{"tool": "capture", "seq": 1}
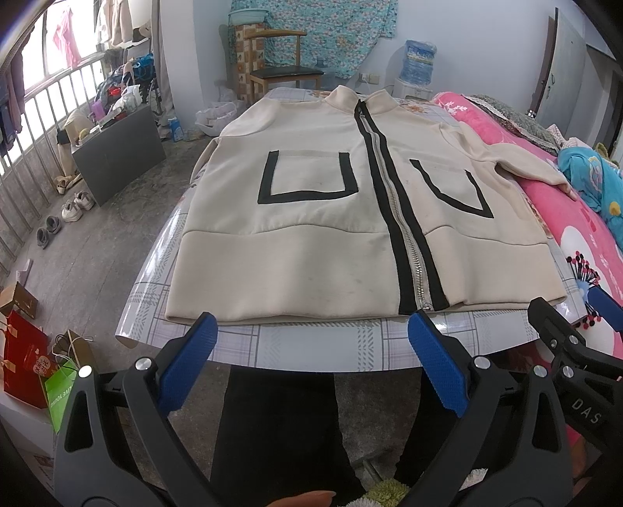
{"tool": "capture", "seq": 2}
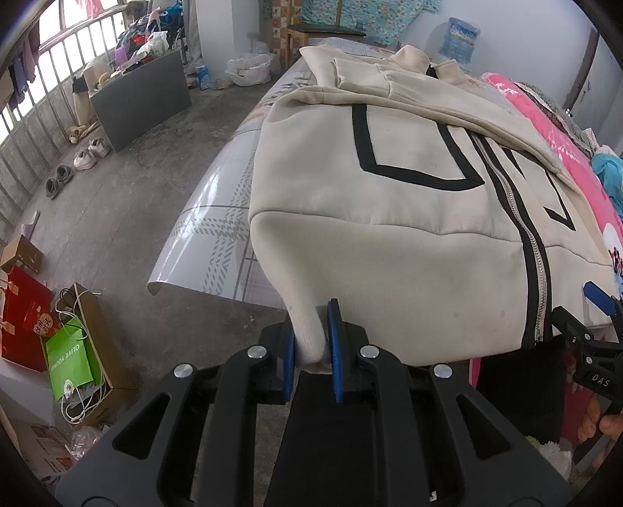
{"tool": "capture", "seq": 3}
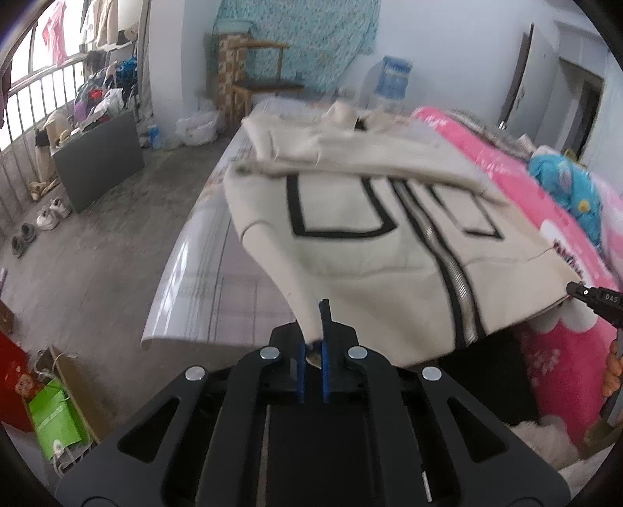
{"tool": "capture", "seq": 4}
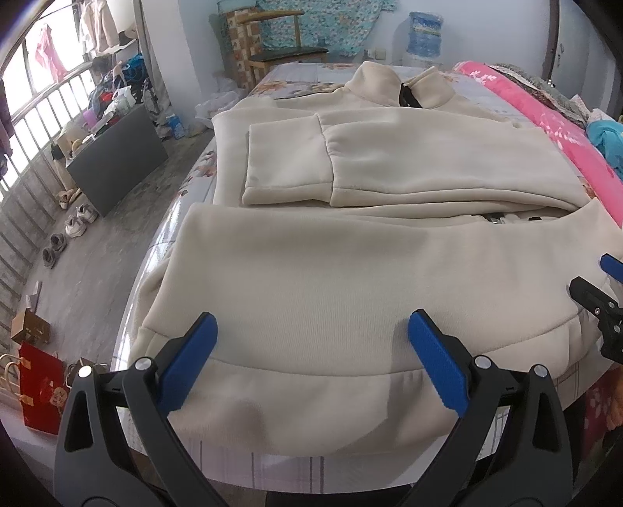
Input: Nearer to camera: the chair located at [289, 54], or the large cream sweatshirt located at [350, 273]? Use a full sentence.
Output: Of the chair located at [289, 54] and the large cream sweatshirt located at [350, 273], the one in front from the camera's view is the large cream sweatshirt.
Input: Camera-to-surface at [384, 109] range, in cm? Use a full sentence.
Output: The distance between the lens and the surface at [384, 109] is 22.9 centimeters.
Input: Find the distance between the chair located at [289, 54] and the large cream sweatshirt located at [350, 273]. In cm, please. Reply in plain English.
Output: Straight-line distance, the chair located at [289, 54] to the large cream sweatshirt located at [350, 273]: 143.5 centimeters.
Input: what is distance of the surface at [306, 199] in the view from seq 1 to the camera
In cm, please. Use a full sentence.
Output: The scene depth at the surface at [306, 199] in the view from seq 1 is 27.2 centimeters.
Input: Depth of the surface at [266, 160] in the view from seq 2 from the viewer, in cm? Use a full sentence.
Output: Relative to the camera, the surface at [266, 160] in the view from seq 2 sits at a depth of 16.0 centimeters.
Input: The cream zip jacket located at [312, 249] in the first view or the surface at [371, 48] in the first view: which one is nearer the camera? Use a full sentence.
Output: The nearer to the camera, of the cream zip jacket located at [312, 249] in the first view and the surface at [371, 48] in the first view, is the cream zip jacket located at [312, 249] in the first view.
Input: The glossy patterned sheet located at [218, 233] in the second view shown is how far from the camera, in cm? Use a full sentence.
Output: The camera is separated from the glossy patterned sheet located at [218, 233] in the second view shown by 14.5 centimeters.
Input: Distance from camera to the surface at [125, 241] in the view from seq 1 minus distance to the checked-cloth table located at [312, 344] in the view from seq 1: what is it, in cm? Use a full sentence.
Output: Behind the checked-cloth table located at [312, 344] in the view from seq 1, at a greater camera distance, sits the surface at [125, 241] in the view from seq 1, by 67.9 centimeters.
